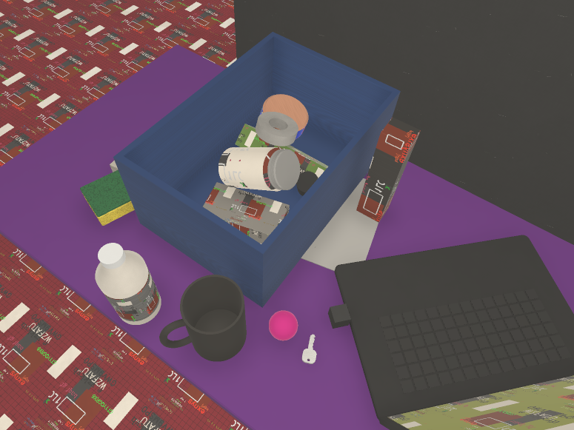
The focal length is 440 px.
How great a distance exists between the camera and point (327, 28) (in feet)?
3.425

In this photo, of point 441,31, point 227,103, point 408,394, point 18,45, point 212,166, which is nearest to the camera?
point 408,394

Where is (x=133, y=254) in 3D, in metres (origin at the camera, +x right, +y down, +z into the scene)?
(-0.202, 0.053, 0.585)

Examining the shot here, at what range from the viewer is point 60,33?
2.175 meters

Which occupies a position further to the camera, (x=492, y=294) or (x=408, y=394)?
(x=492, y=294)

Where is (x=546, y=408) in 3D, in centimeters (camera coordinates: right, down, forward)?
(29.1, 21.7, 49.8)

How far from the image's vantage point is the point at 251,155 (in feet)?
2.120

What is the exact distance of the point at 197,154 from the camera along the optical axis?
78.1 cm

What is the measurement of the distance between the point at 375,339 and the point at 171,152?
42.8 cm

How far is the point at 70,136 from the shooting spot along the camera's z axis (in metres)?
0.862

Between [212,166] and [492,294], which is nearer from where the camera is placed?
[492,294]

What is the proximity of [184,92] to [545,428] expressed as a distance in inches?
33.15

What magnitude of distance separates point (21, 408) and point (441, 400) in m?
1.167

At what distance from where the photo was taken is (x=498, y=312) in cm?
68.3

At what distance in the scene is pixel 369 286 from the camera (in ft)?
2.292

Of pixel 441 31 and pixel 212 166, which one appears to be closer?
pixel 212 166

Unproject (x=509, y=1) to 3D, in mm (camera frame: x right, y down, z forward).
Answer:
(395, -379, 782)

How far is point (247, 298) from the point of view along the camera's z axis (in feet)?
2.267

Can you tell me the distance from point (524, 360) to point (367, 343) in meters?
0.229

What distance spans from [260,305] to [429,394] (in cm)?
27.0

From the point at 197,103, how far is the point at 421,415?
1.809ft

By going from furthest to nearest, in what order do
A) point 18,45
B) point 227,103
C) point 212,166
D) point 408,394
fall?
point 18,45 > point 212,166 > point 227,103 > point 408,394

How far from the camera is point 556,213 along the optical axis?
3.370ft
